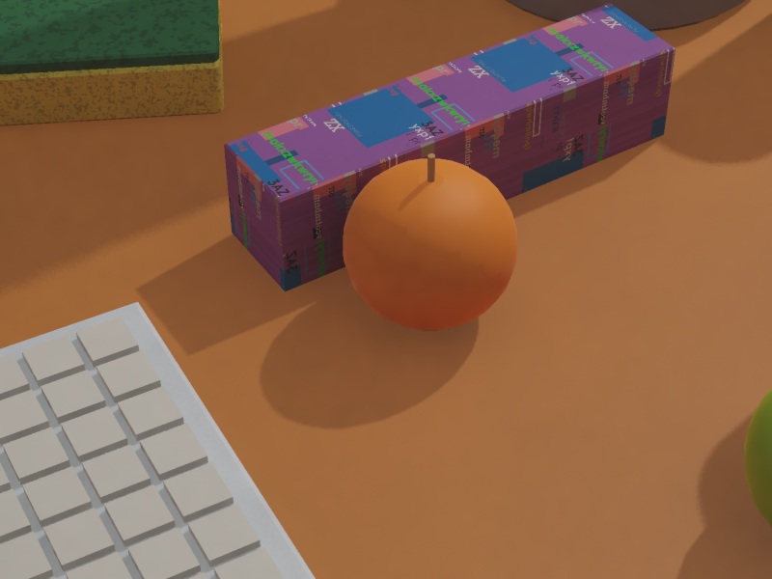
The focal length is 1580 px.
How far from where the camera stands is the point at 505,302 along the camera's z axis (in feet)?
1.85

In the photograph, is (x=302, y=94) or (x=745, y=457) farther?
(x=302, y=94)

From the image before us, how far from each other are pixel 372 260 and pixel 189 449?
89 millimetres

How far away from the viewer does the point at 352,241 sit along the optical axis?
53.0cm

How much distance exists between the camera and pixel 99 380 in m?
0.52

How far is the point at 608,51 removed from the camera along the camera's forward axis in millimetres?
610

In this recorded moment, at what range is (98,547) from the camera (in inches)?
18.08

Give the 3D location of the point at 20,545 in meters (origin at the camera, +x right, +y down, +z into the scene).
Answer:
(-0.107, 0.075, 0.460)

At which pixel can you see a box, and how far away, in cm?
(456, 114), 57.9 cm

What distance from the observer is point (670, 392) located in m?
0.53

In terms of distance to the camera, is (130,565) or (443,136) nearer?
(130,565)

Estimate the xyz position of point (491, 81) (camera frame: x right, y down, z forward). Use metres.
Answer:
(0.040, -0.078, 0.595)

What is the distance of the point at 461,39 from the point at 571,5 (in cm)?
5.0

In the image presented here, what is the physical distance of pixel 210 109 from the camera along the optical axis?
2.131 feet

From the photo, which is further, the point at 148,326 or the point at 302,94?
the point at 302,94

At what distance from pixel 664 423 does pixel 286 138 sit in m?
0.17

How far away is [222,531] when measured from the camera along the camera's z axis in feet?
1.52

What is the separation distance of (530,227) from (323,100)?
11.7 cm
